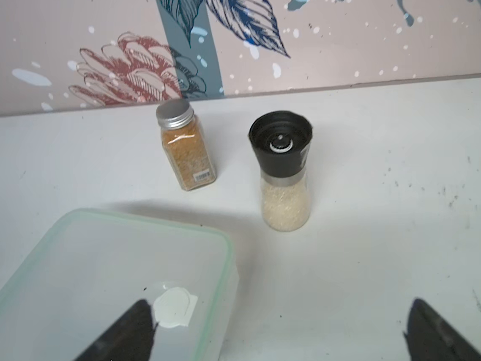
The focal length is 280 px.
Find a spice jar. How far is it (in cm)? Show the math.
Location: (181, 131)
Edges: (170, 100), (198, 186)
Size in pixels = √((198 − 170)² + (186 − 100)²) = 90 px
Actual size ≈ 11.9 cm
Depth = focal length × actual size / size in pixels = 280 × 11.9 / 90 = 37.0 cm
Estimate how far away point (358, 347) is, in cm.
27.5
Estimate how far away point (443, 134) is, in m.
0.482
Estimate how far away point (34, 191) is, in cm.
42.5
